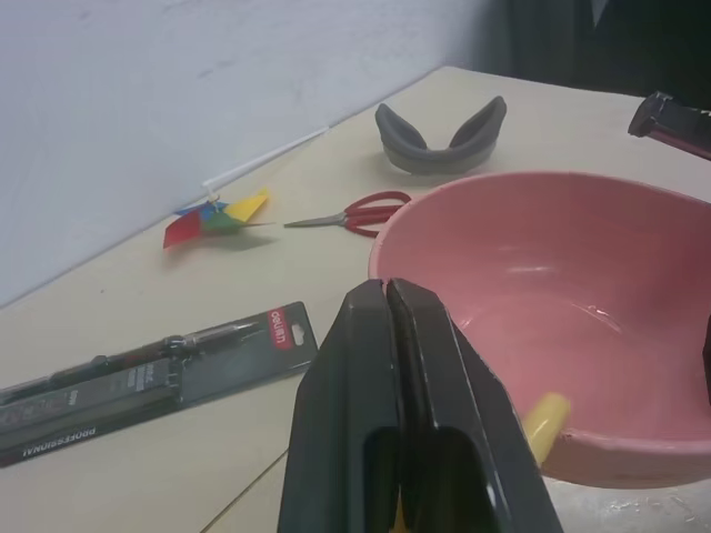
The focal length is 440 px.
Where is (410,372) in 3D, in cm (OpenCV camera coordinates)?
(0.8, 1.6, 6.7)

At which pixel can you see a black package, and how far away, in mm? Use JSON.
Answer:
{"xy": [144, 371], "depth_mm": 318}

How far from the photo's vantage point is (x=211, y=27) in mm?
525

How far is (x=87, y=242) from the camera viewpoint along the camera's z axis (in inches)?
19.63

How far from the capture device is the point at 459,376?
0.064 metres

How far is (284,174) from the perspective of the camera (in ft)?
1.937

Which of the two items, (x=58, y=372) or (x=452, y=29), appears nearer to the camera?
(x=58, y=372)

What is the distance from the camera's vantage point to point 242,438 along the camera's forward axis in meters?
0.287

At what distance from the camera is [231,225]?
0.472 meters

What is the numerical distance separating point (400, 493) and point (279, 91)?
0.640 meters

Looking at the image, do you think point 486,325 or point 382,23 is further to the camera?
point 382,23

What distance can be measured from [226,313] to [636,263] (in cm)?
30.7

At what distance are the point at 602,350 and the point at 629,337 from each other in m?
0.016

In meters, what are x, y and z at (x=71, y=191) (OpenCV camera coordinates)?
(-0.307, -0.083, 0.469)

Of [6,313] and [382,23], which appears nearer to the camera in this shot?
[6,313]

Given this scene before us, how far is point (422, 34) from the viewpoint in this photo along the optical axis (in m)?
0.770

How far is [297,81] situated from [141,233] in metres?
0.315

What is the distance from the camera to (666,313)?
0.194 m
